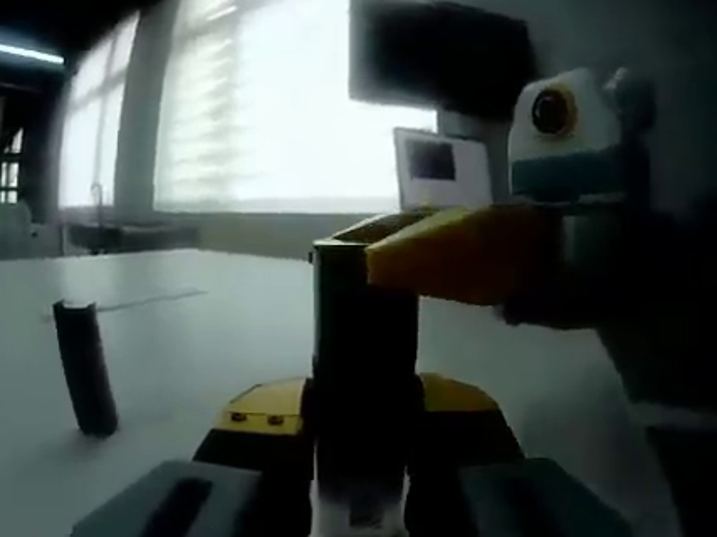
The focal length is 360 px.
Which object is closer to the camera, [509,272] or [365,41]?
[509,272]

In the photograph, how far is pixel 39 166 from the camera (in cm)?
299.4

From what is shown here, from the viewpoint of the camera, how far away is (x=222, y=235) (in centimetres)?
170.8

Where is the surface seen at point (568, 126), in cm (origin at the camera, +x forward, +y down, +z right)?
(14.8, -6.8, 10.7)

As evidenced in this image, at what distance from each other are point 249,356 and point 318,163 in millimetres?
1244

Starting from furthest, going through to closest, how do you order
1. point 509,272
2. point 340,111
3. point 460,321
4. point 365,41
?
point 340,111, point 365,41, point 460,321, point 509,272

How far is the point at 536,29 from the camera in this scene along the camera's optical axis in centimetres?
94.6

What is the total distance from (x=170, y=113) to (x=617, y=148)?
2.322 m

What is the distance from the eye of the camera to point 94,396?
15.5 cm

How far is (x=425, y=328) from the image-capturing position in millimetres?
412

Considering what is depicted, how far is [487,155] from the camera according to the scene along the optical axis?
1110 millimetres

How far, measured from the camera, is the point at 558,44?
919 mm

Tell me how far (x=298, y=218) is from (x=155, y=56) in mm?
1785

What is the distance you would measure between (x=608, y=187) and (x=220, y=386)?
27.8cm

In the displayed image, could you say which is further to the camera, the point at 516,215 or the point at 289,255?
the point at 289,255

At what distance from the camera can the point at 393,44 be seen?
0.840m

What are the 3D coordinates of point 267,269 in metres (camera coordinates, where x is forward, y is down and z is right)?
(0.834, 0.004, -0.214)

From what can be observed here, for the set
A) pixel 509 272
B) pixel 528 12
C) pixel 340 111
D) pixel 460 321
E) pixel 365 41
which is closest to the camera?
pixel 509 272

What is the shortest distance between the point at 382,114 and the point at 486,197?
1.753 feet

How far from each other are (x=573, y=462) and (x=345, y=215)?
1.308 m

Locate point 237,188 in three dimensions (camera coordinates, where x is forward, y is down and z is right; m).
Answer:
(1.644, -0.379, -0.587)

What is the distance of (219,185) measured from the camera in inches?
66.72

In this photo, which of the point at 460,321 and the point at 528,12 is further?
the point at 528,12
